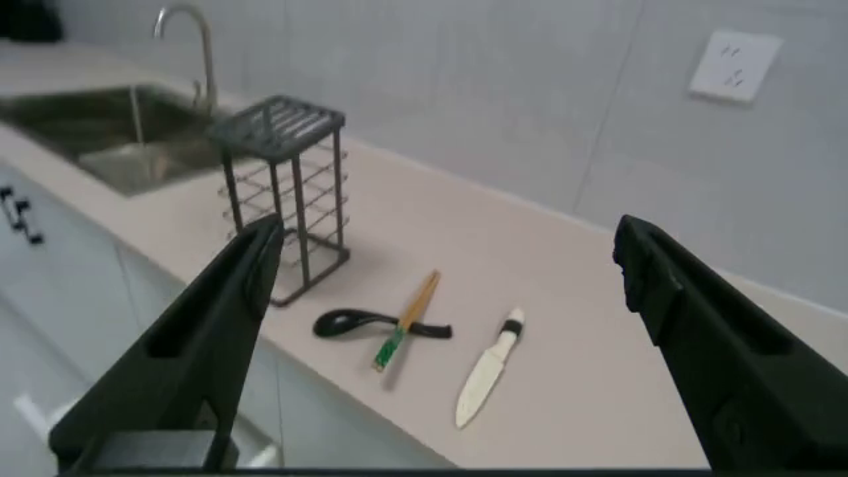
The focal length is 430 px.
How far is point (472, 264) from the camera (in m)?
0.673
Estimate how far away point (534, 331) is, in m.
0.558
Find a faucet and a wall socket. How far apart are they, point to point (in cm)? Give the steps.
Faucet: pixel (208, 64), depth ≈ 106.8 cm
Wall socket: pixel (732, 66), depth ≈ 66.0 cm
Offset in the image plane ≈ 102.1 cm
Depth offset = 106.8 − 66.0 = 40.8 cm
Straight-line distance = √(offset in the image plane² + depth offset²) = √(102.1² + 40.8²) = 110.0 cm
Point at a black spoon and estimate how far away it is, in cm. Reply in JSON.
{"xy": [358, 322], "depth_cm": 50.3}
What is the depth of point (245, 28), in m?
1.147
